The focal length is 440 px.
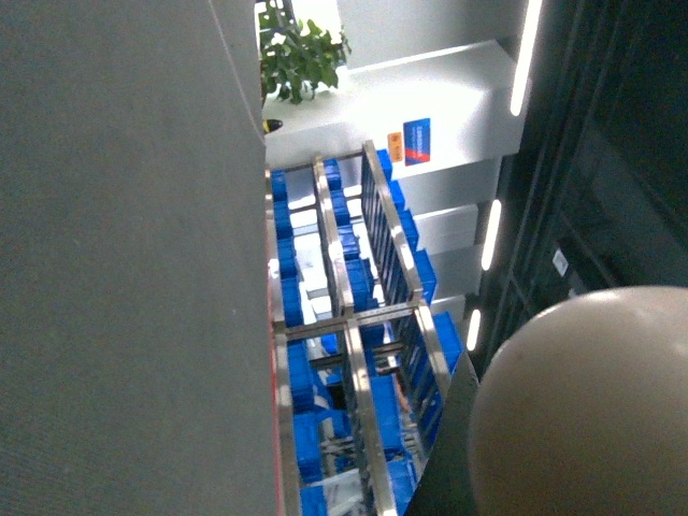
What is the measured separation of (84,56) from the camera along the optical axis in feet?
1.17

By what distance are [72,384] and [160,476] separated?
0.12 m

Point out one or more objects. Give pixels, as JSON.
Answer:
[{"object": "steel rack", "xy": [344, 324]}]

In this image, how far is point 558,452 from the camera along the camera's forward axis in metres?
0.08

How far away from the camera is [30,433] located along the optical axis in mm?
244

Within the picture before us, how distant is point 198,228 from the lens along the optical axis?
0.60 metres

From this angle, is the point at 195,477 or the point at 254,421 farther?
the point at 254,421

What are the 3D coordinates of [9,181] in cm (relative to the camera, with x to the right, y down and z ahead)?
(-21.1, -5.4, 26.4)

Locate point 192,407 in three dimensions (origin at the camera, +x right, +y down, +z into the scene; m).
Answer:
(-0.175, 0.152, 0.472)

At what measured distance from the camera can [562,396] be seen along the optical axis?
81 mm

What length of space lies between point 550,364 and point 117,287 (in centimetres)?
37.2

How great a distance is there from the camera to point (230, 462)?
55.3cm

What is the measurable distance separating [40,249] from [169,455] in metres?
0.22

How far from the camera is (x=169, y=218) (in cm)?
50.4

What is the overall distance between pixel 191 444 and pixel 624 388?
46.1 centimetres

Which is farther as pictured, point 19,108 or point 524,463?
point 19,108

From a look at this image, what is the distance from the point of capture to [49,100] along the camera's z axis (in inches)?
12.44

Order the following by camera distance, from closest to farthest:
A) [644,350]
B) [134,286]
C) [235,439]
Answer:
[644,350]
[134,286]
[235,439]
